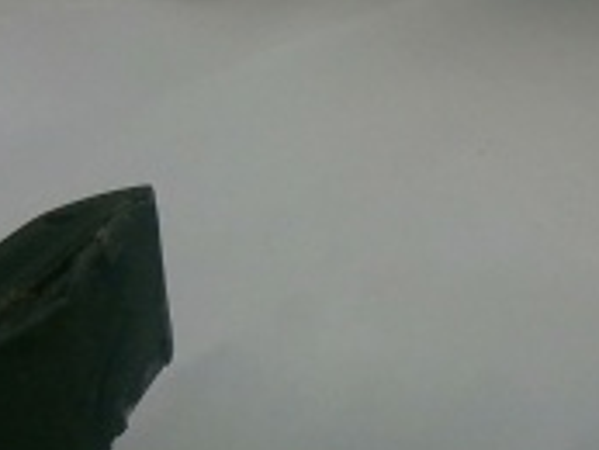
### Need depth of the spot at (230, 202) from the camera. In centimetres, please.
21.0 cm.

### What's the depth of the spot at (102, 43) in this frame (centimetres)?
The camera is 26.3 cm from the spot at (102, 43).

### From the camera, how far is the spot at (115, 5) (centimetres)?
The spot at (115, 5) sits about 27.9 cm away.

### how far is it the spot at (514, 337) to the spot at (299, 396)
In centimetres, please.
Around 5.2 cm, point to point.

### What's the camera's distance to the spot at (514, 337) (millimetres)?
I'd estimate 175 mm.

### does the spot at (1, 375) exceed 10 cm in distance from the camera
No

